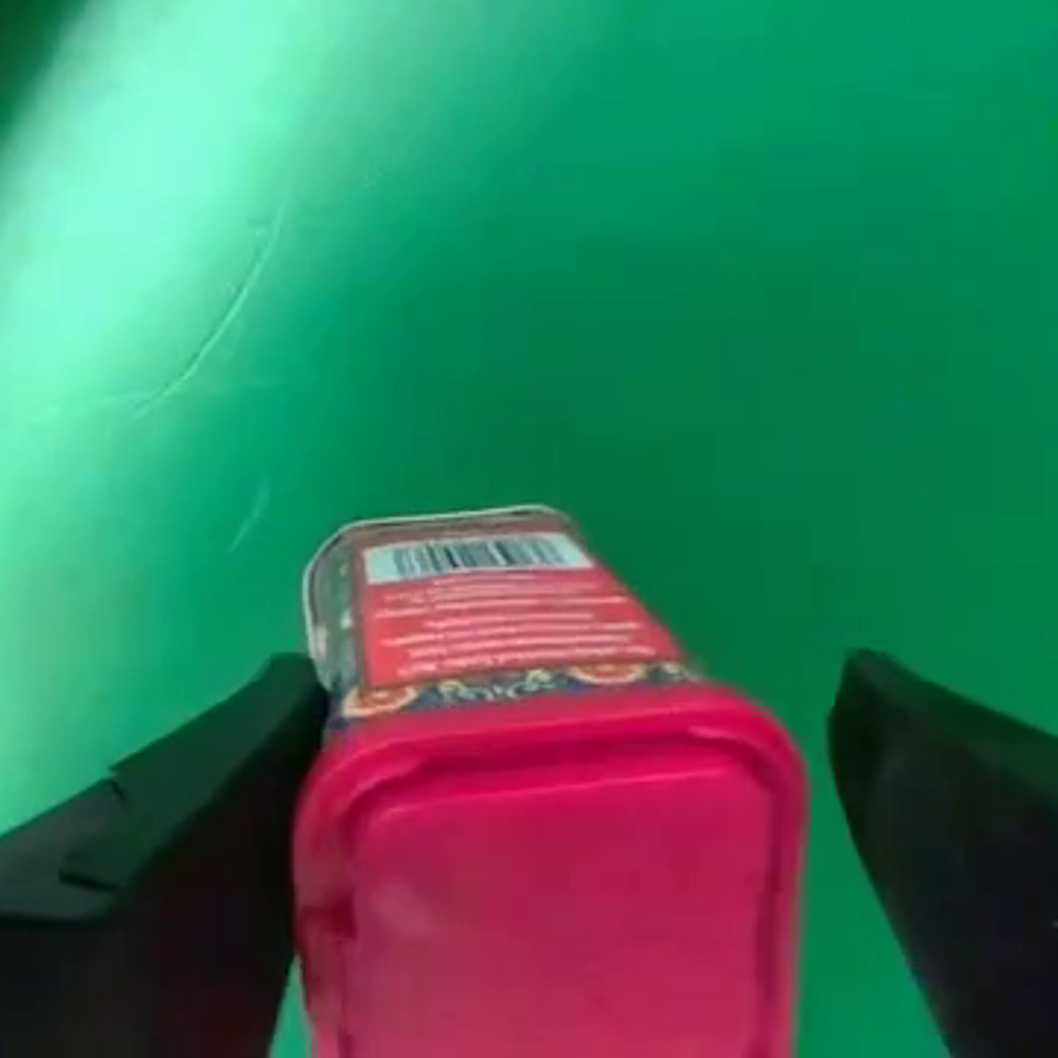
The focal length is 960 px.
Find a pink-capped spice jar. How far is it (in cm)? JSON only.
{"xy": [551, 833], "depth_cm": 8.4}
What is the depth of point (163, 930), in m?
0.06
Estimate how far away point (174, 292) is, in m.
0.14
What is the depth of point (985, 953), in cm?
7.7
